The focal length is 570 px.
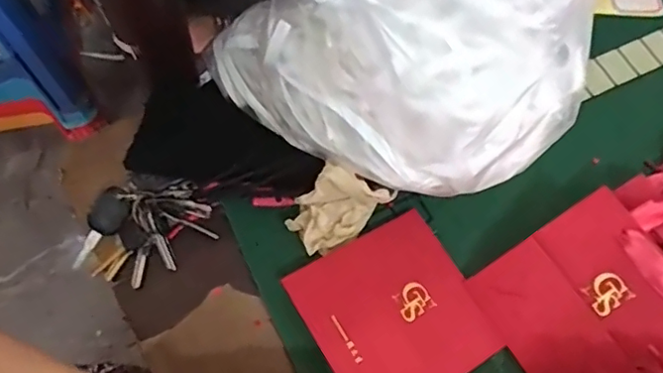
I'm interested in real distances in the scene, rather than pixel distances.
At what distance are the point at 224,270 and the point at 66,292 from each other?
1.944 feet

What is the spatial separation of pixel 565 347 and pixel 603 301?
0.048m

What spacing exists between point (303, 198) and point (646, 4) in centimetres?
45.0

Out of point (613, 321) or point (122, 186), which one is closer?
point (613, 321)

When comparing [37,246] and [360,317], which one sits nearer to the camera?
[360,317]

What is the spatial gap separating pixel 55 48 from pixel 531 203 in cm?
77.2

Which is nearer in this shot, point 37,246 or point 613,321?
point 613,321

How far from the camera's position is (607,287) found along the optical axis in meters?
0.450

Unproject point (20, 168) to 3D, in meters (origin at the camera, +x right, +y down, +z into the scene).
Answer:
(-0.591, -0.035, 1.078)

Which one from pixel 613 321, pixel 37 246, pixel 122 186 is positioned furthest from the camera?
pixel 37 246

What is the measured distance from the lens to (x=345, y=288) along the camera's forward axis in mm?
474

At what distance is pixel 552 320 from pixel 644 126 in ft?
0.791

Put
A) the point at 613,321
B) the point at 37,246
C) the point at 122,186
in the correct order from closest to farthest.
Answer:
the point at 613,321, the point at 122,186, the point at 37,246

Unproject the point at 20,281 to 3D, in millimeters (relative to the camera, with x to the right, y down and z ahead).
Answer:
(-532, 162, 969)

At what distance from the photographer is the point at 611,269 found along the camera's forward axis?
0.451 metres

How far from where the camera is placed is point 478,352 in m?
0.464

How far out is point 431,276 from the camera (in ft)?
1.603

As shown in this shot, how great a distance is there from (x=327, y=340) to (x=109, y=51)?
0.945 m

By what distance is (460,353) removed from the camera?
1.518 ft

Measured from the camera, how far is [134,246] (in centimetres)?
48.9

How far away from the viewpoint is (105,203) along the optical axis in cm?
49.5

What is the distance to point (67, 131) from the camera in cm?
101.2

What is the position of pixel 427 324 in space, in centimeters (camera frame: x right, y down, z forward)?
(8.0, 11.4, 47.0)
